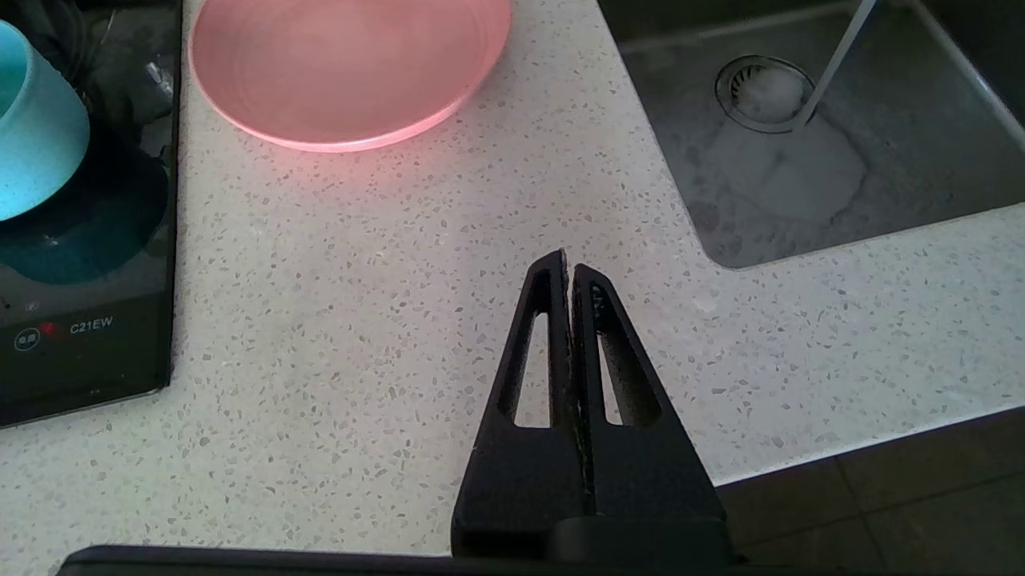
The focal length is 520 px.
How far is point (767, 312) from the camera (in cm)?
26.9
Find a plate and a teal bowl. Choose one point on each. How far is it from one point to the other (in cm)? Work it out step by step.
Plate: pixel (344, 63), depth ≈ 34.6 cm
Teal bowl: pixel (33, 137), depth ≈ 28.6 cm
Difference across the image ≈ 16.8 cm
Depth difference = 34.6 − 28.6 = 6.0 cm
Total distance = √(difference across the image² + depth difference²) = √(16.8² + 6.0²) = 17.8 cm
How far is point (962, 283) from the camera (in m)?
0.272
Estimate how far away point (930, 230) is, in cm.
28.4
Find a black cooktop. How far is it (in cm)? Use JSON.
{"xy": [79, 337], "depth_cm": 27.4}
